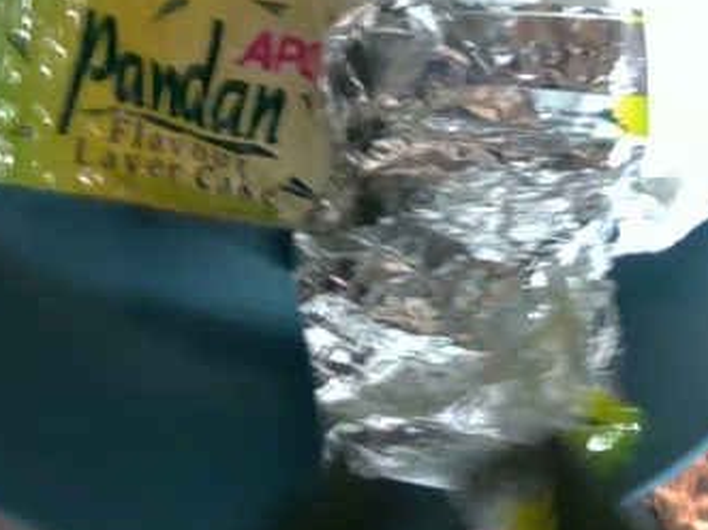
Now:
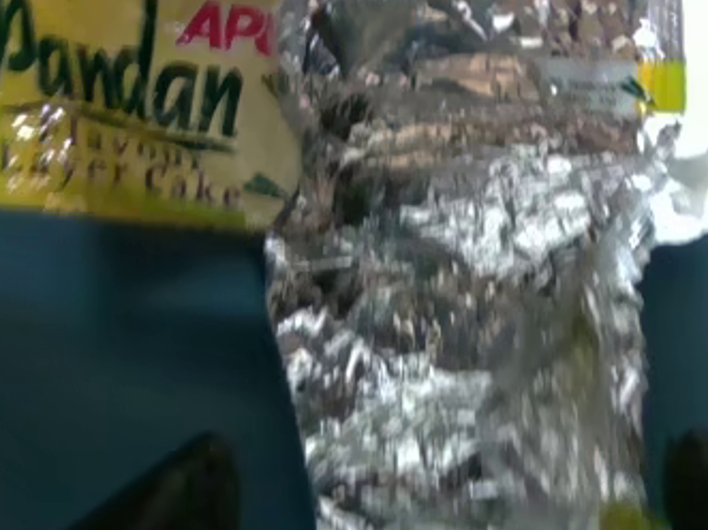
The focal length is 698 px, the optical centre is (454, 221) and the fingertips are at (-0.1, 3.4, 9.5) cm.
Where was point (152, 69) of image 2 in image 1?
[212, 85]
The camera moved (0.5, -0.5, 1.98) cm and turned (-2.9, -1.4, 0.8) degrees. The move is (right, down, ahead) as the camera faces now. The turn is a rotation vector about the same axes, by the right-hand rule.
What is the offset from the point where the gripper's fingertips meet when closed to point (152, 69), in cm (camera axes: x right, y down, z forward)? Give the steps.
Same point in image 1: (212, 85)
Lens distortion: small
Without the rotation = (212, 85) rotated by (2.9, 1.4, -0.8) degrees = (226, 53)
Parallax in x = 226 - 152 = 74 px
Pixels from centre = 226 - 454 = -228 px
Depth = (focal length × move right - pixels from centre × move ahead) / parallax = (698 × 0.5 - (-228) × 1.98) / 74 = (349 - (-451.44)) / 74 = 800.44 / 74 = 10.8 cm
Right of the camera = (x - centre x) × depth / focal length = (152 - 454) × 10.8 / 698 = -4.7 cm
Down from the camera = (y - centre y) × depth / focal length = (69 - 221) × 10.8 / 698 = -2.4 cm
From the fingertips = (right, down, depth) - fingertips = (-4.7, -2.4, 10.8) - (-0.1, 3.4, 9.5) = (-4.6, -5.8, 1.3) cm
Would closing now pinch that exact spot? no
